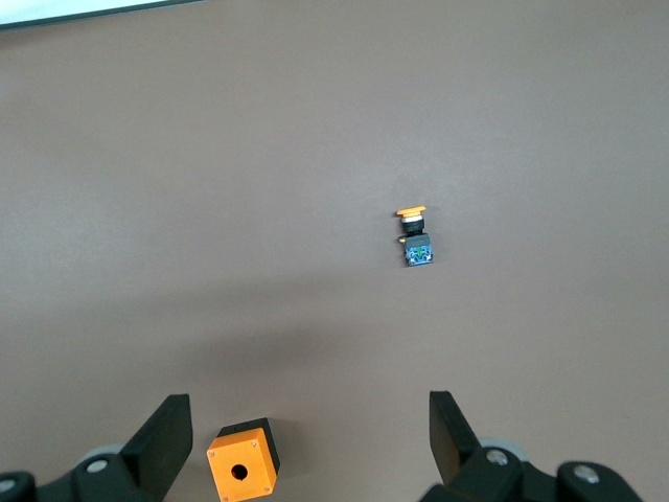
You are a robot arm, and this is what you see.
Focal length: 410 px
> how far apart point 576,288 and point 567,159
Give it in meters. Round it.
0.18 m
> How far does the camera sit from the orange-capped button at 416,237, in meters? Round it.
0.54 m
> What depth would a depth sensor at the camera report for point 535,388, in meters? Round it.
0.57 m
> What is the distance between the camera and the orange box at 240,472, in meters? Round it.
0.54 m
